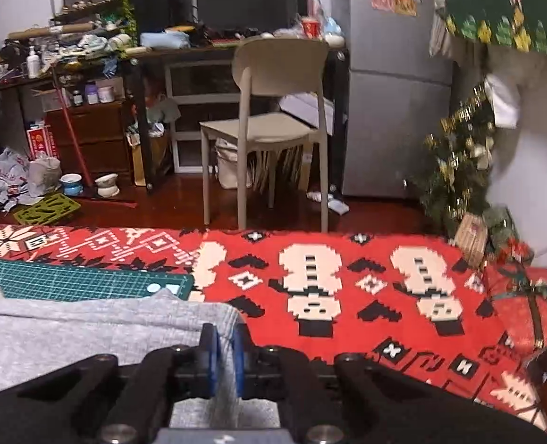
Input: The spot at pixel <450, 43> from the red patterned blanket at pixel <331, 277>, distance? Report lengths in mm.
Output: 1410
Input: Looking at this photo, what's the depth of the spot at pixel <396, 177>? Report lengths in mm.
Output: 1542
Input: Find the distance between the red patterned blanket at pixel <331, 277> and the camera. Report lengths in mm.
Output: 274
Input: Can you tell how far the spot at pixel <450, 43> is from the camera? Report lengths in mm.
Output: 1196
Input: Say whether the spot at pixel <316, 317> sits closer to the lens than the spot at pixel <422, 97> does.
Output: Yes.
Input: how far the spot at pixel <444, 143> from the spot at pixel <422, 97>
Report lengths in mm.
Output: 307
